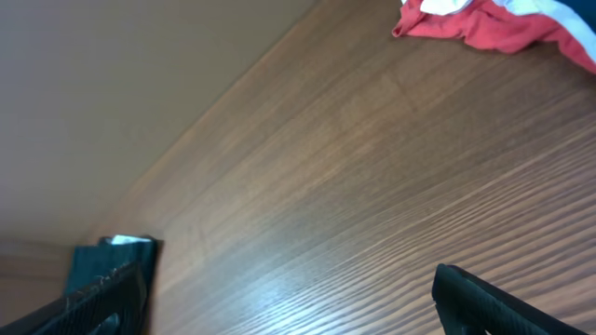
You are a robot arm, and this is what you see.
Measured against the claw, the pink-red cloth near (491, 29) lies right.
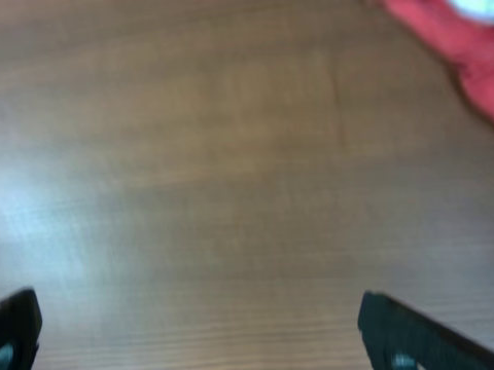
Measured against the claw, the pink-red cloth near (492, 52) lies right.
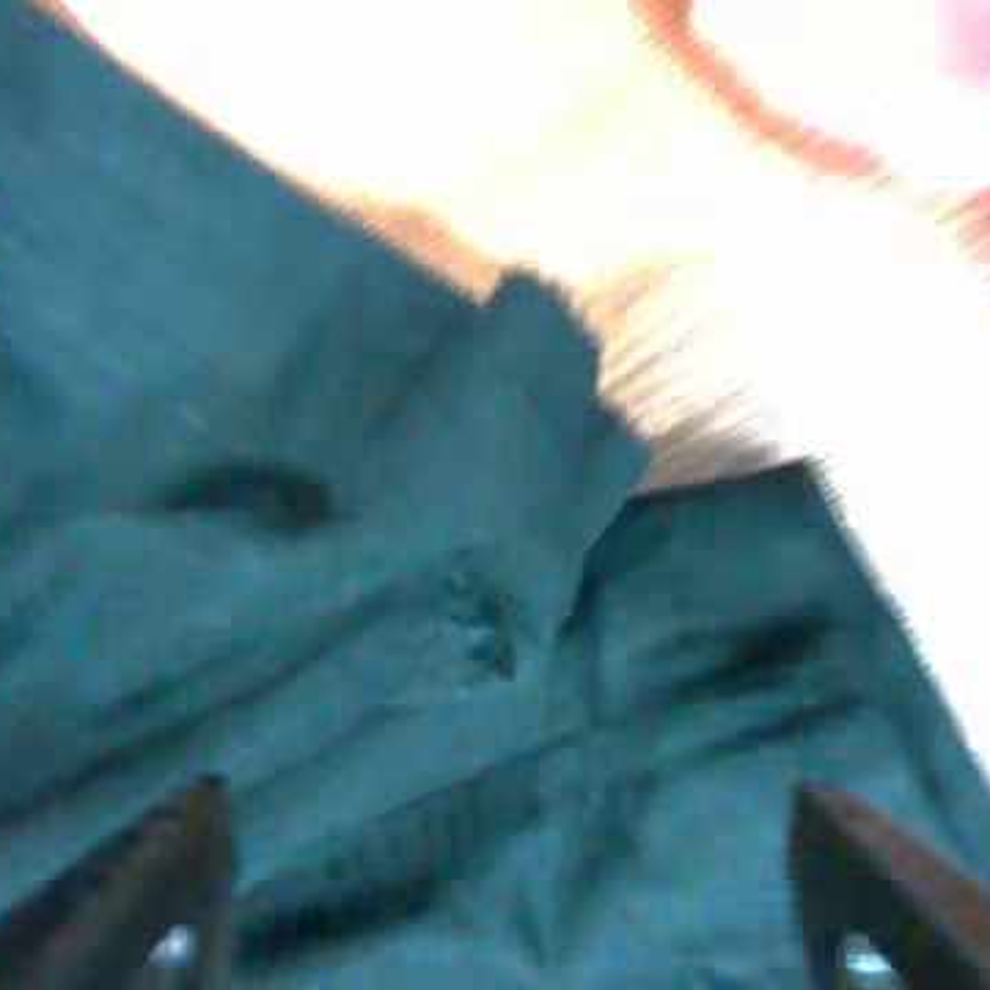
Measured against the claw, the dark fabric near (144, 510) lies left.
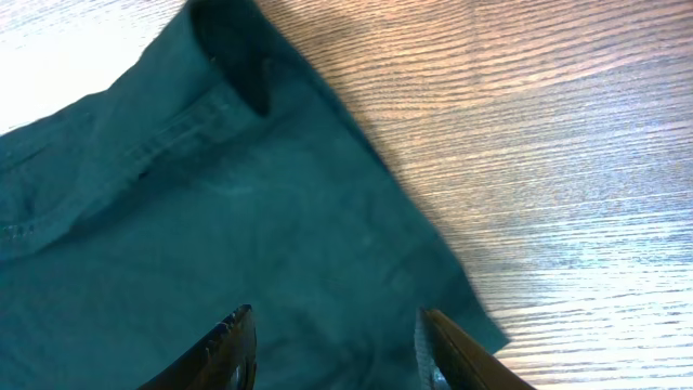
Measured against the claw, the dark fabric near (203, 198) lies left.
